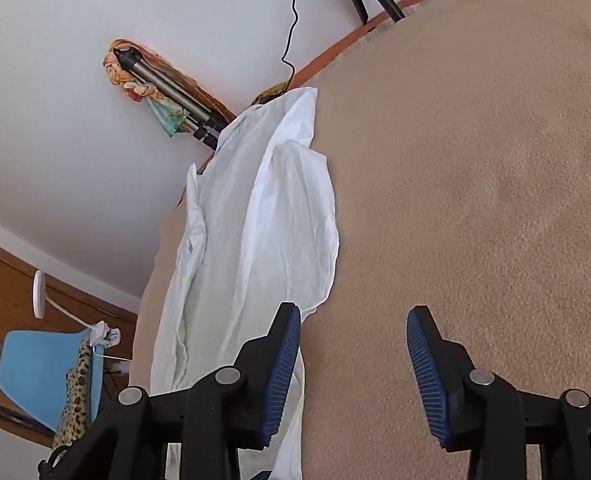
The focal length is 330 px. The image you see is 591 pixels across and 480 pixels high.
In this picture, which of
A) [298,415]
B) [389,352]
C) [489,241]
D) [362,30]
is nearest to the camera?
[489,241]

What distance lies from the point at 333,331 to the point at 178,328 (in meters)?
0.274

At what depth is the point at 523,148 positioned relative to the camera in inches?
6.51

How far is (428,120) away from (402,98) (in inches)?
2.07

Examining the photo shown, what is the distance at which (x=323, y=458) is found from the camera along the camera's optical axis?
0.620 ft

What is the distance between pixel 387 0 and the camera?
0.329 meters

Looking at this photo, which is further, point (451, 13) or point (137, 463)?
point (451, 13)

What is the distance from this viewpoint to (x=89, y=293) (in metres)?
1.550

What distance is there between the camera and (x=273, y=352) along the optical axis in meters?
0.095

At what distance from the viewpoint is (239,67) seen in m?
0.553

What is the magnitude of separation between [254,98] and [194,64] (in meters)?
0.141

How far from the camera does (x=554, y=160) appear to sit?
0.146m

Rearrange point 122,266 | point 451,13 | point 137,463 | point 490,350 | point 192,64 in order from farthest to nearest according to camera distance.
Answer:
point 122,266 > point 192,64 > point 451,13 > point 490,350 > point 137,463

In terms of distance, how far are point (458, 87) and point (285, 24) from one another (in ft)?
1.202

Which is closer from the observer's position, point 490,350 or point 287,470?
point 490,350

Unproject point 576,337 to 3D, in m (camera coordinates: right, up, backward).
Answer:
(0.125, -0.047, -0.107)

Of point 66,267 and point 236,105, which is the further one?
point 66,267

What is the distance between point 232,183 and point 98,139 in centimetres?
52.7

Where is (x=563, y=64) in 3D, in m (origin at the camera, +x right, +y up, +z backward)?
(0.183, 0.126, -0.153)

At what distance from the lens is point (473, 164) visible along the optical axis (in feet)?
0.630

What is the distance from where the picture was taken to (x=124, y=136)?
729 mm

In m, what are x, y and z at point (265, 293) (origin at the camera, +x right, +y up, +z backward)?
(-0.028, -0.049, -0.301)

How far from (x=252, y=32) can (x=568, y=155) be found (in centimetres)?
51.8
